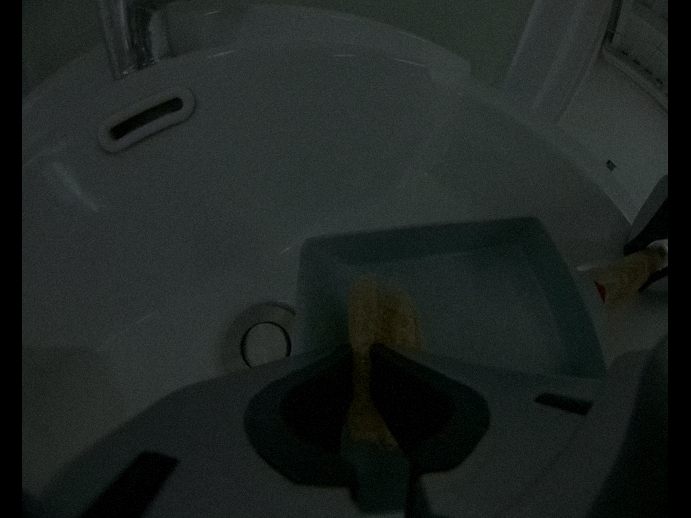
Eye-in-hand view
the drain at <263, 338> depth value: 12.4 cm
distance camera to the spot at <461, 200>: 20.1 cm
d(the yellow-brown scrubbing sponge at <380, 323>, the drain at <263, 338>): 8.3 cm
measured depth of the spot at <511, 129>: 14.0 cm
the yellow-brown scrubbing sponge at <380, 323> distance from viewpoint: 11.1 cm
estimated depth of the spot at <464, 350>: 11.0 cm
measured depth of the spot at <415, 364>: 7.2 cm
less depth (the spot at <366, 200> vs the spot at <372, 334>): The spot at <372, 334>
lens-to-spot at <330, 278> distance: 13.8 cm
